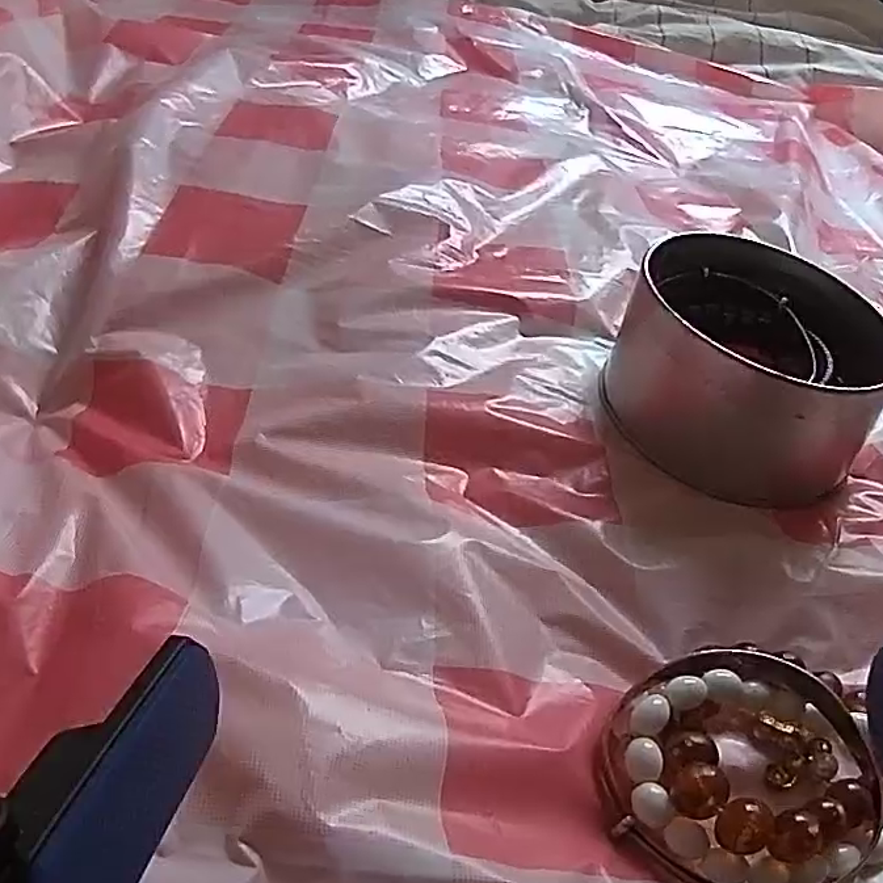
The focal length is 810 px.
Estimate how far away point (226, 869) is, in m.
0.114
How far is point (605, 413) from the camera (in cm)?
27.3
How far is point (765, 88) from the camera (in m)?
0.668
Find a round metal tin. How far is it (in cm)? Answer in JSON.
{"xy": [744, 383], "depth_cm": 23.3}
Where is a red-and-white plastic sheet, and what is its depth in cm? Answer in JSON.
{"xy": [16, 352], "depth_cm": 22.9}
